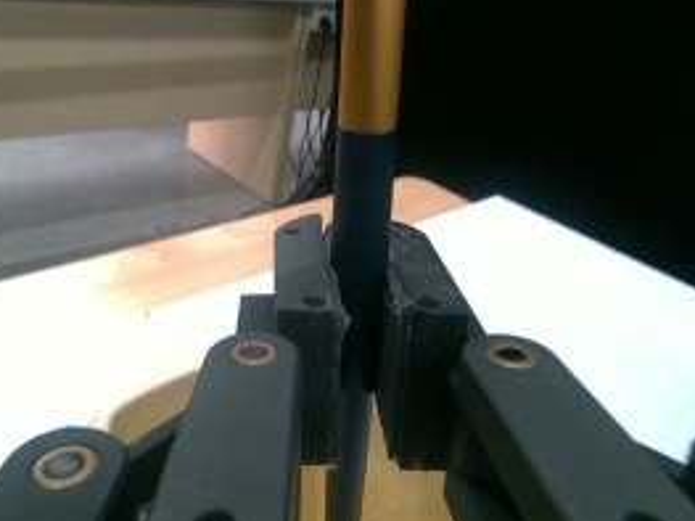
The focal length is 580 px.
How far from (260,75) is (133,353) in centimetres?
161.4

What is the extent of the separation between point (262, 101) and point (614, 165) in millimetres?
1105

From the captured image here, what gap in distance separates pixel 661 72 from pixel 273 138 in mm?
1194

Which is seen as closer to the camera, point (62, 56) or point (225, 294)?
point (225, 294)

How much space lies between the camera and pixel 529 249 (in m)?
0.51

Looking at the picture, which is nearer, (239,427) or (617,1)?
(239,427)

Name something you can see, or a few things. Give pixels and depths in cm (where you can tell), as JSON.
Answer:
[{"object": "cream cup", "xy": [165, 413]}, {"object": "thin pen", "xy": [363, 183], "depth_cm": 8.9}]

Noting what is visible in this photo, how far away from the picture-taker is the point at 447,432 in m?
0.09

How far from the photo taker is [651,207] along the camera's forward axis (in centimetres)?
108.9

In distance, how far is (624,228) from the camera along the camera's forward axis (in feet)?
3.69

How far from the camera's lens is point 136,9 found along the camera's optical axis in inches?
55.12

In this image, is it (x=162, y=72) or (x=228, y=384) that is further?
(x=162, y=72)

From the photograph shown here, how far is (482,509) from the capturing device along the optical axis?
0.07 metres

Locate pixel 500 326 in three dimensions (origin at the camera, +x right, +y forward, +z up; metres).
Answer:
(0.101, 0.397, -0.044)

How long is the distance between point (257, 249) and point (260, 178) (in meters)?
1.62

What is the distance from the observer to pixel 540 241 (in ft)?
1.72

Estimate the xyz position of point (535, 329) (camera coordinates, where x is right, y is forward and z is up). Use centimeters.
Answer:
(12.6, 40.4, -4.7)

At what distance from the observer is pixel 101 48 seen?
138.7 cm
